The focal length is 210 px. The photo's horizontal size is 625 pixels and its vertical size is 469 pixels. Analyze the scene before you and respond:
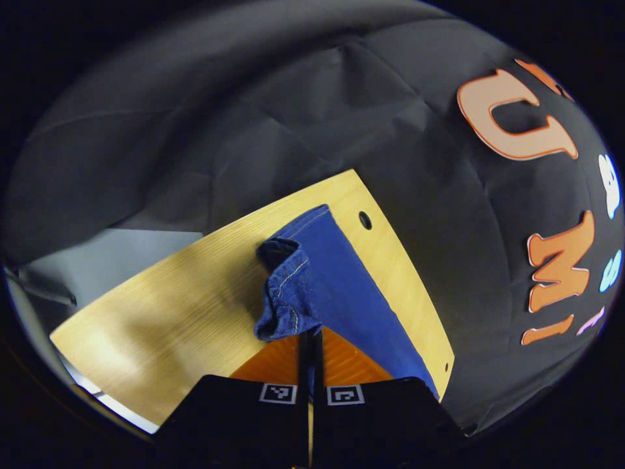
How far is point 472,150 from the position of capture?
375mm

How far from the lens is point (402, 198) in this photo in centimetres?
59.8

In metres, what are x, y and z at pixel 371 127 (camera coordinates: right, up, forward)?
(0.168, 0.347, 0.509)

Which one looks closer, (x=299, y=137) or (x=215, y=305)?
(x=215, y=305)

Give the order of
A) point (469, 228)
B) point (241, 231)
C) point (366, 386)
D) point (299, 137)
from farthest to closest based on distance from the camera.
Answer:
point (299, 137), point (469, 228), point (241, 231), point (366, 386)

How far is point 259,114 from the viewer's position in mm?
515

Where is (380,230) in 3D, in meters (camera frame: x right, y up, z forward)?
(0.205, 0.015, 0.605)

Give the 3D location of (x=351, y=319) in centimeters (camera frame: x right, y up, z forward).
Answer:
(7.5, -18.3, 36.0)

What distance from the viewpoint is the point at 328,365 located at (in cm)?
8.5

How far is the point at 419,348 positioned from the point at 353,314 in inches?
14.52

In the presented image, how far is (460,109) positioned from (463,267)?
0.542m

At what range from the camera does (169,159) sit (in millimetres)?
511

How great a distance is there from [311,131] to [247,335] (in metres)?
0.620

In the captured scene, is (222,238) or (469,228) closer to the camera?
(222,238)

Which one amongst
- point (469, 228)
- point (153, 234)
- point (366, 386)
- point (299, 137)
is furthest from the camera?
point (153, 234)

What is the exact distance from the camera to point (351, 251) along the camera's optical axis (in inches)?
17.60

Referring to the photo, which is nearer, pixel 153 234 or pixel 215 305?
pixel 215 305

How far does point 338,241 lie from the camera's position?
42.8cm

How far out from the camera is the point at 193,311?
0.622 feet

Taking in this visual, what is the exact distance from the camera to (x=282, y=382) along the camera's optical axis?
0.069m

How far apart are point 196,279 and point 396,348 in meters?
0.481

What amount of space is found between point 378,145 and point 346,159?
120 millimetres

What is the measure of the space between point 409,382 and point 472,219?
1.935 feet
